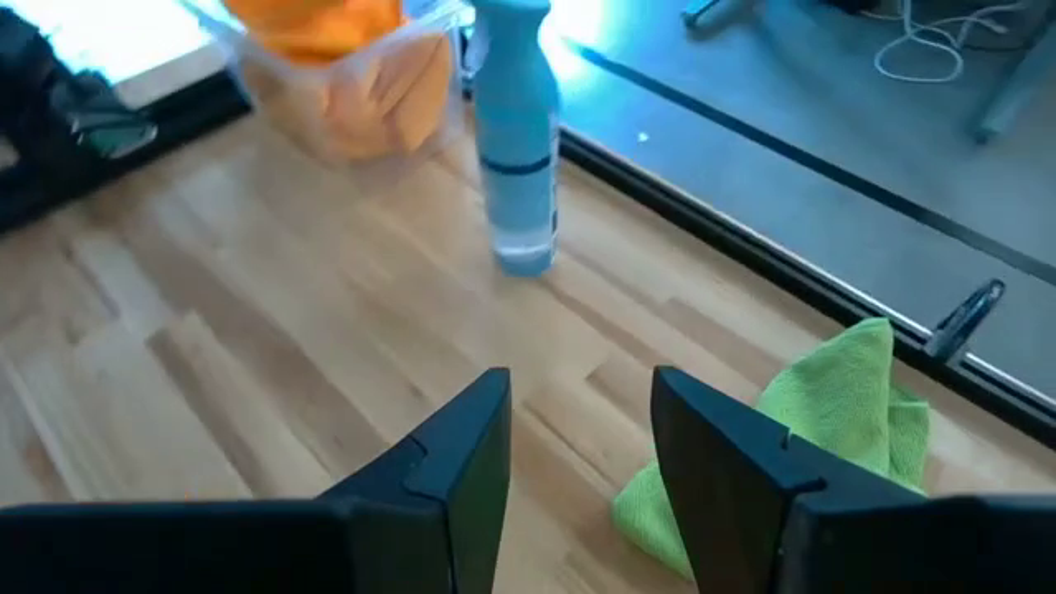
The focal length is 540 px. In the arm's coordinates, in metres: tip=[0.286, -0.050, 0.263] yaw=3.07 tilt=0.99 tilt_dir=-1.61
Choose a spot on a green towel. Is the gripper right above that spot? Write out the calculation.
Green towel: pixel (834, 398)
Going straight down, the gripper lands at: (575, 590)
Gap right in the picture ≈ 0.182 m
Gap up in the picture ≈ 0.112 m
Picture right, in the arm's axes = (cos(yaw), sin(yaw)) = (cos(3.07), sin(3.07)) = (-0.997, 0.072)
Picture up, in the arm's axes = (-sin(yaw), cos(yaw)) = (-0.072, -0.997)
Move = gap right × picture right + gap up × picture up = 0.182 × (-0.997, 0.072) + 0.112 × (-0.072, -0.997) = (-0.190, -0.099) m
New position = tip + move = (0.286, -0.050) + (-0.190, -0.099) = (0.096, -0.149) m
Distance to move = √((-0.190)² + (-0.099)²) = 0.214 m
Lined up (within 0.02 m)? 0.214 ≥ 0.02, so no
